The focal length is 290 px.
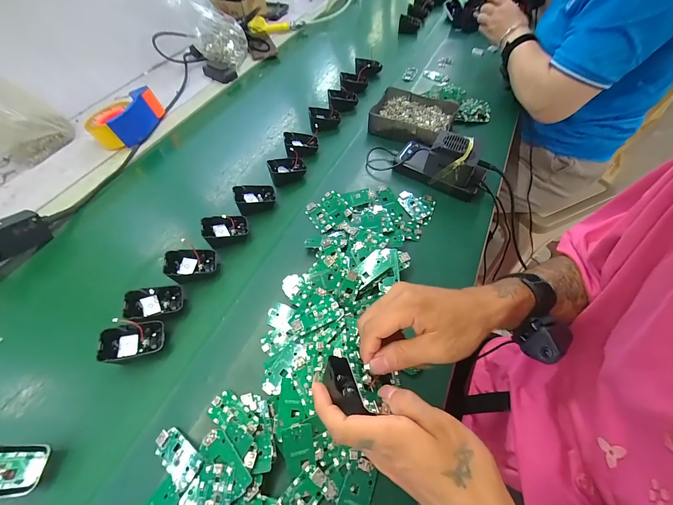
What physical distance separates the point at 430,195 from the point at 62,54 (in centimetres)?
131.0

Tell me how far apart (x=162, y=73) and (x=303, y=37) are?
45.2 cm

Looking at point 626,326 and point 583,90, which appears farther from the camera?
point 583,90

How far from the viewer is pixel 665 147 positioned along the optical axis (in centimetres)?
133.7

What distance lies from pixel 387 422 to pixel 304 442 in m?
0.136

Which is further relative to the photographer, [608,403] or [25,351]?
[25,351]

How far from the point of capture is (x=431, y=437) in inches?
8.15

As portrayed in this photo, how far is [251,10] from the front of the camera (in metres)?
0.932

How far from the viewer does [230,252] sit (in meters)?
0.462

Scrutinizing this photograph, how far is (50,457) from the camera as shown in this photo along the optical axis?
32.0cm

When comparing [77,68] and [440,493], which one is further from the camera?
[77,68]

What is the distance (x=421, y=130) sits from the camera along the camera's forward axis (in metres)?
0.560

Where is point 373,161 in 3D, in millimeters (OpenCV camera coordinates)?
(73, -180, 571)

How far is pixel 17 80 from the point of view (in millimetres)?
1019

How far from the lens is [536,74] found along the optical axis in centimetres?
55.8

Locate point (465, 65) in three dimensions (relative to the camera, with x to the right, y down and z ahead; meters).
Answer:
(0.423, -0.613, 0.948)

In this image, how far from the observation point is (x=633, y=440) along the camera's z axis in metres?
0.251

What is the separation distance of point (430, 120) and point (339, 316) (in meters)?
0.445

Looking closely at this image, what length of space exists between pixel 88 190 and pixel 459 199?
701 mm

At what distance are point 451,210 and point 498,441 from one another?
0.340 metres

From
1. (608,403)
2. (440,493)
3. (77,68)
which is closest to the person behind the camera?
(440,493)

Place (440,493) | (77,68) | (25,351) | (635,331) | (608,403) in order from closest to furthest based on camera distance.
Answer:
1. (440,493)
2. (635,331)
3. (608,403)
4. (25,351)
5. (77,68)

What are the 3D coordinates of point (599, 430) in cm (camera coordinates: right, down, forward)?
(26.4, 17.8, 29.1)
